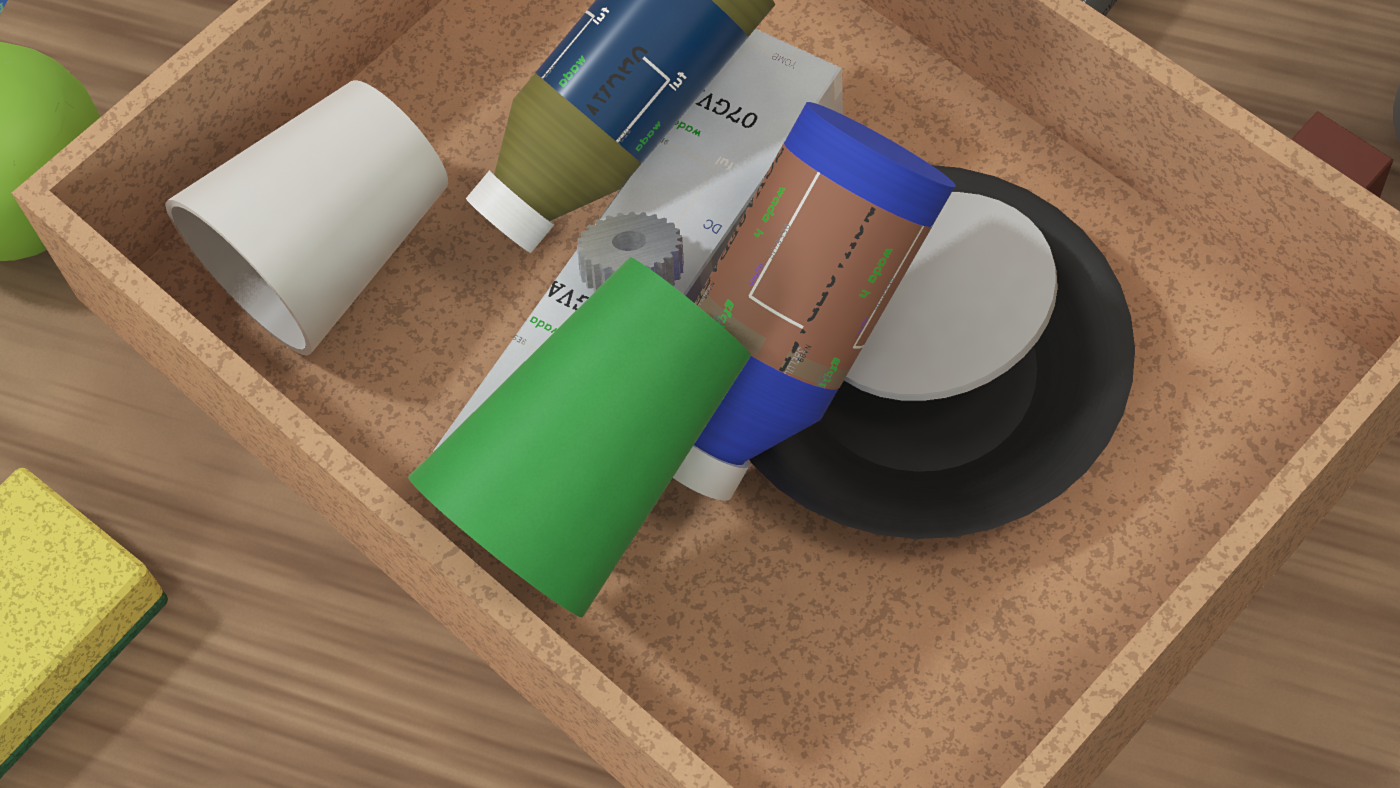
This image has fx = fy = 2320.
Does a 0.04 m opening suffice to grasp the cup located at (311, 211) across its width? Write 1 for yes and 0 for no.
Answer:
0
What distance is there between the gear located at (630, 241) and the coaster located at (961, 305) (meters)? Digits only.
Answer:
0.117
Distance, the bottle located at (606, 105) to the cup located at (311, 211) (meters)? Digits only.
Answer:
0.108
